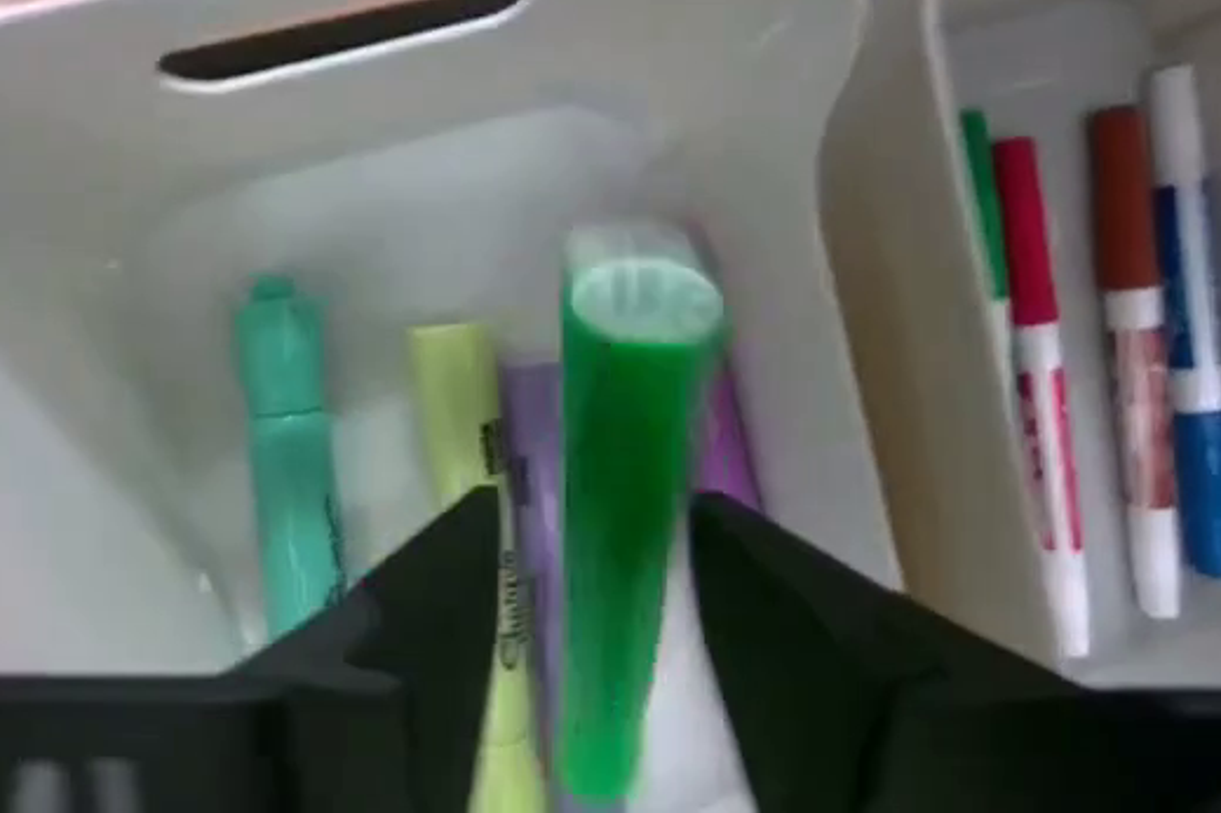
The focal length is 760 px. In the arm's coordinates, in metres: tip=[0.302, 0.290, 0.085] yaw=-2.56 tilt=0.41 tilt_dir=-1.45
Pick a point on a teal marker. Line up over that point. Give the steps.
Teal marker: at (278, 323)
Where the gripper would land: (540, 490)
Error right in the image ≈ -0.053 m
Error up in the image ≈ 0.035 m
Image right, in the arm's axes = (cos(yaw), sin(yaw)) = (cos(-2.56), sin(-2.56)) = (-0.836, -0.549)
Image up, in the arm's axes = (-sin(yaw), cos(yaw)) = (0.549, -0.836)
Move = error right × image right + error up × image up = -0.053 × (-0.836, -0.549) + 0.035 × (0.549, -0.836) = (0.064, 0.000) m
Target = tip + move = (0.302, 0.290) + (0.064, 0.000) = (0.366, 0.290) m
Length of the move = √(0.064² + 0.000²) = 0.064 m
Lined up before moving (within 0.02 m)? 0.064 ≥ 0.02, so no
